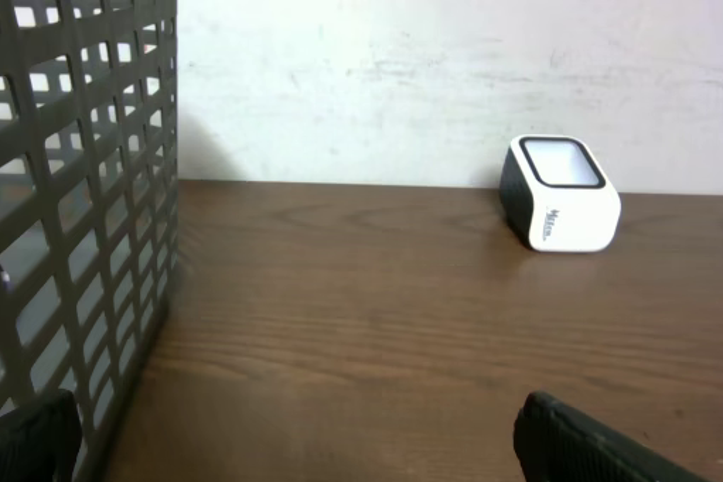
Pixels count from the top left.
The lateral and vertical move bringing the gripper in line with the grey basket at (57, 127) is 8.2 centimetres to the left and 4.2 centimetres up.
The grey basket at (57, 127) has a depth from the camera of 15.9 centimetres.
